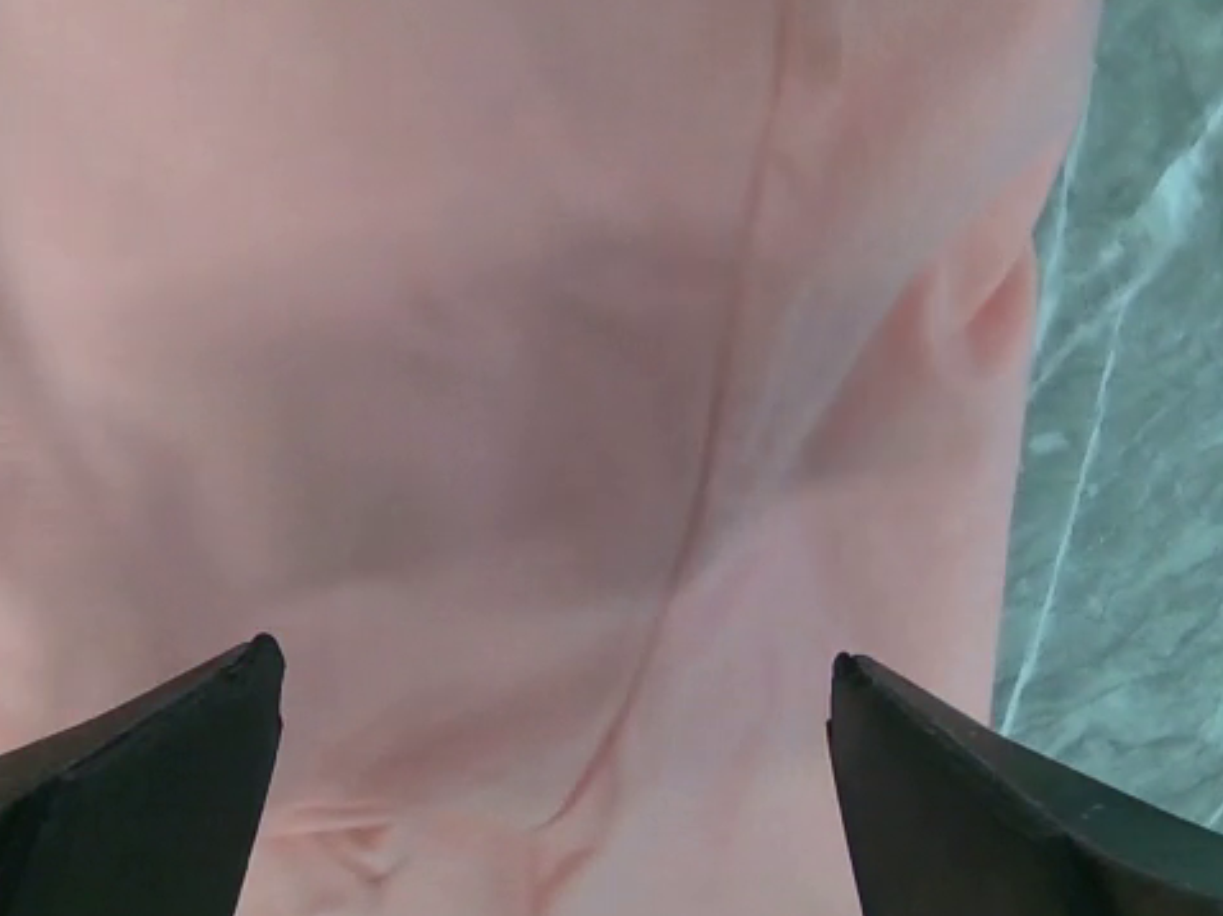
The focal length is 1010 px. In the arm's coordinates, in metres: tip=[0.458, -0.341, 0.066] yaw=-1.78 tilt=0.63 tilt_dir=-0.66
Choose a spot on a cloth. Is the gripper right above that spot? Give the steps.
Cloth: at (512, 321)
Going straight down, the gripper lands at: (490, 569)
Error right in the image ≈ 0.004 m
Error up in the image ≈ 0.047 m
Image right, in the arm's axes = (cos(yaw), sin(yaw)) = (cos(-1.78), sin(-1.78)) = (-0.208, -0.978)
Image up, in the arm's axes = (-sin(yaw), cos(yaw)) = (0.978, -0.208)
Move = error right × image right + error up × image up = 0.004 × (-0.208, -0.978) + 0.047 × (0.978, -0.208) = (0.045, -0.014) m
Target = tip + move = (0.458, -0.341) + (0.045, -0.014) = (0.503, -0.355) m
Distance to move = √(0.045² + (-0.014)²) = 0.047 m
Lined up (within 0.02 m)? 0.047 ≥ 0.02, so no
